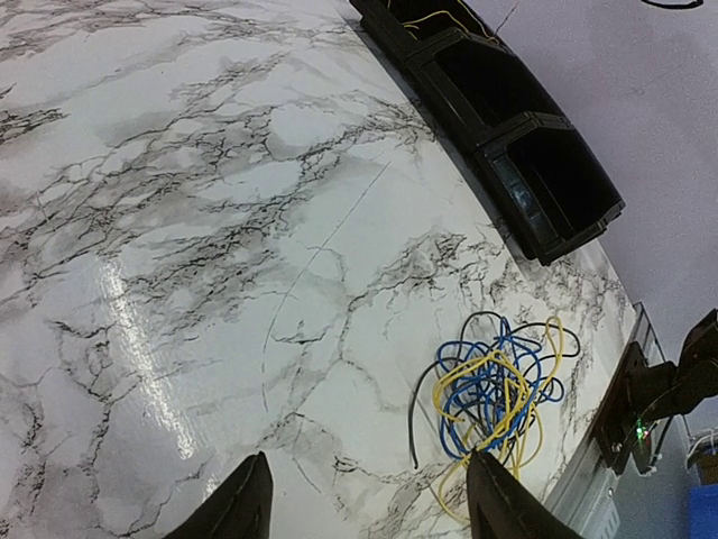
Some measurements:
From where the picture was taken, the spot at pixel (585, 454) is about 280 millimeters away.
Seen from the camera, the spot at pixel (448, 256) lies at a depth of 283 millimeters.
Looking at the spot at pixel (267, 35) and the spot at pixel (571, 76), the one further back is the spot at pixel (571, 76).
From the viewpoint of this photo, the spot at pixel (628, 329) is 423 millimeters away.
